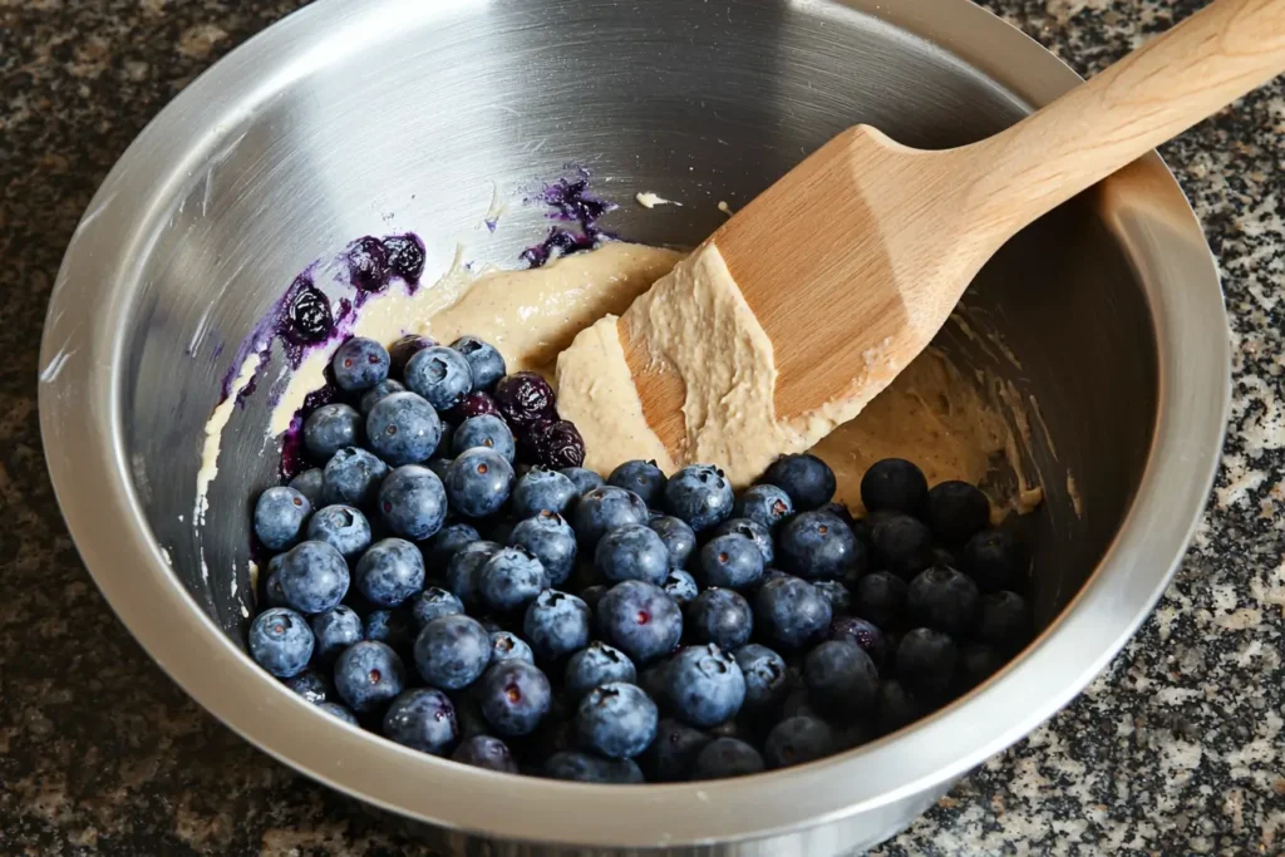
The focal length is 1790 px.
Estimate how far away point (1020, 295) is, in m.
0.396
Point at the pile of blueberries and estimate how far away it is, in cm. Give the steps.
Pixel: (609, 587)
Edge pixels: (256, 536), (1020, 645)
Size in the image = sqrt((1020 - 256)^2 + (645 - 536)^2) = 772 px
Actual size: about 15.8 cm
Distance from the camera = focal length * actual size / size in the image = 1790 * 15.8 / 772 = 36.6 cm
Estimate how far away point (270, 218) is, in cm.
39.0
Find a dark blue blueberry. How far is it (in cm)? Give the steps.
Pixel: (591, 768)
Edge pixels: (545, 763), (641, 774)
Size in the image = sqrt((641 - 545)^2 + (774 - 763)^2) = 97 px
Actual size: about 1.8 cm
Distance from the camera = focal length * actual size / size in the image = 1790 * 1.8 / 97 = 33.2 cm
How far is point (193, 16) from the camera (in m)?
0.484
